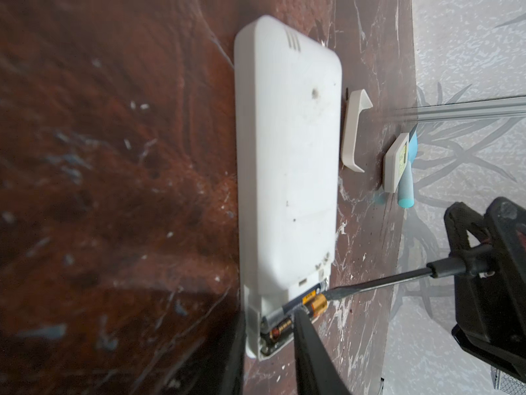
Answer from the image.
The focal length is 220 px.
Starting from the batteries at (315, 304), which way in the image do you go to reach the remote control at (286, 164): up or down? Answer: Up
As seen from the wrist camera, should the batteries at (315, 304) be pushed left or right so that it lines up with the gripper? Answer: Left
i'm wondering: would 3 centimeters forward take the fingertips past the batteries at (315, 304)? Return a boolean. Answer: True
